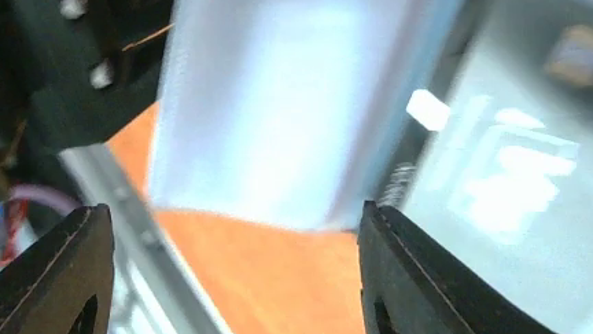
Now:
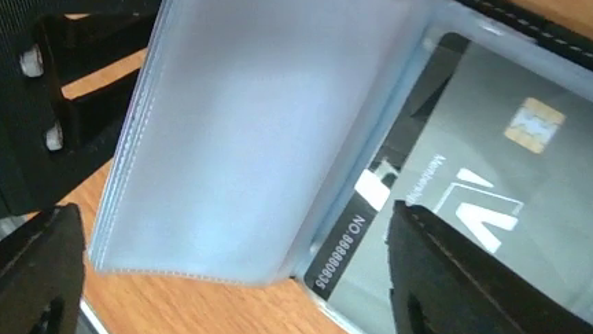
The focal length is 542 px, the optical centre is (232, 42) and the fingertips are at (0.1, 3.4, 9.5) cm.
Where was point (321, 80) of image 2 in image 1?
[351, 17]
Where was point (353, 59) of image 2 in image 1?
out of view
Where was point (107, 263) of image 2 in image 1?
[163, 202]
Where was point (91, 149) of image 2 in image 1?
[137, 87]
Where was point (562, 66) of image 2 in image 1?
out of view
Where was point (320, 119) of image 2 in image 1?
[354, 58]
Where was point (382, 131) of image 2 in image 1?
[423, 70]
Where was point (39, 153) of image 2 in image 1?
[88, 88]
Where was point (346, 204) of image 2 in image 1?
[392, 149]
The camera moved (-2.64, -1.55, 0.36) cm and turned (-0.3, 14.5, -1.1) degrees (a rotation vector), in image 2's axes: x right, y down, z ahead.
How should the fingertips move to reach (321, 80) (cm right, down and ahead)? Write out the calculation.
Match in image 1: (351, 17)
Lens distortion: small
With the camera's turn undone = (351, 17) rotated by (0.3, -14.5, 1.1) degrees = (212, 16)
Parallax in x = 212 - 321 = -109 px
Pixels from centre = 212 - 232 = -20 px
Depth = (focal length · move right - pixels from centre · move ahead) / parallax = (542 · (-2.64) - (-20) · 0.36) / (-109) = (-1430.88 - (-7.2)) / (-109) = -1423.68 / (-109) = 13.1 cm
Right of the camera = (x - centre x) · depth / focal length = (321 - 232) · 13.1 / 542 = 2.2 cm
Down from the camera = (y - centre y) · depth / focal length = (80 - 42) · 13.1 / 542 = 0.9 cm
From the fingertips = (right, down, depth) - fingertips = (2.2, 0.9, 13.1) - (0.1, 3.4, 9.5) = (2.1, -2.5, 3.6) cm
Between the fingers? no
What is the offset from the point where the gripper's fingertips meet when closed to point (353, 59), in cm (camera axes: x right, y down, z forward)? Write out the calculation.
Match in image 1: out of view, so can't triangulate
Estimated depth ≈ 12.8 cm
Right of the camera = (x - centre x) · depth / focal length = (353 - 232) · 12.8 / 542 = 2.9 cm
Down from the camera = (y - centre y) · depth / focal length = (59 - 42) · 12.8 / 542 = 0.4 cm
From the fingertips = (right, down, depth) - fingertips = (2.9, 0.4, 12.8) - (0.1, 3.4, 9.5) = (2.8, -3.0, 3.3) cm
Between the fingers? no
